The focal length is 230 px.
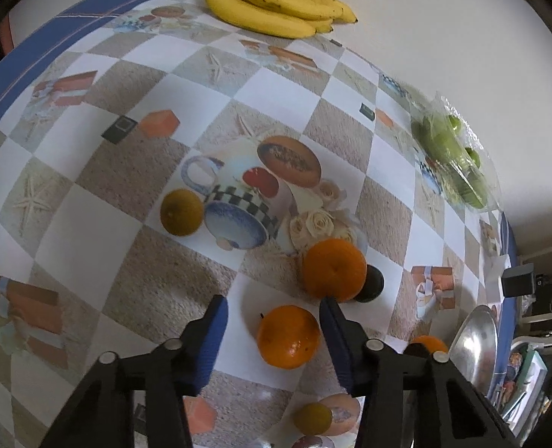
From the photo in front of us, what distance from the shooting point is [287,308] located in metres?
0.118

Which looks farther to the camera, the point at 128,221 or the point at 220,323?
the point at 128,221

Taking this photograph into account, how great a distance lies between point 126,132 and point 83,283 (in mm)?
108

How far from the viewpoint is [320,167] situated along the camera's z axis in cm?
18.0

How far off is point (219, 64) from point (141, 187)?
14.2cm

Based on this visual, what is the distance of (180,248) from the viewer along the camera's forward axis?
12.9cm

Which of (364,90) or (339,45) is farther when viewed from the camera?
(339,45)

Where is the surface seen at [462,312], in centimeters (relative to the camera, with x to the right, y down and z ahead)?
(24.2, 10.8, 21.0)

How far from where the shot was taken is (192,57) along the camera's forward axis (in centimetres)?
17.3

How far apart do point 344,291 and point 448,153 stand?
255mm

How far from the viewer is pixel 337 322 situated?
0.091 meters

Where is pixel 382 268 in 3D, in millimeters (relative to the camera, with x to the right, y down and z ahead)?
(89, 36, 175)

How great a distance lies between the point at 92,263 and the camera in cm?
10.6

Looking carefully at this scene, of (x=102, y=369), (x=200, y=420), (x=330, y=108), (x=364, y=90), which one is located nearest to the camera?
(x=102, y=369)

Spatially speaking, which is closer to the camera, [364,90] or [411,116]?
[364,90]

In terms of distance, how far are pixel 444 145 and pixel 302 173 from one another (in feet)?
0.711

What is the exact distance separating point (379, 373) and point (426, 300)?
0.574ft

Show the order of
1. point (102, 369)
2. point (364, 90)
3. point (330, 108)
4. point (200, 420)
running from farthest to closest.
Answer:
point (364, 90) > point (330, 108) > point (200, 420) > point (102, 369)

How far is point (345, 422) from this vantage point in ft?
0.418

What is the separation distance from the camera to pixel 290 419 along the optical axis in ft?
0.385

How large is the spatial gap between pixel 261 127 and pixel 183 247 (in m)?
0.108

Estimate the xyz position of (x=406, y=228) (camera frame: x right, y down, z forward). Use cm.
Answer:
(12.4, 0.2, 19.7)

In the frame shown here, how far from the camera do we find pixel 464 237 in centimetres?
24.6
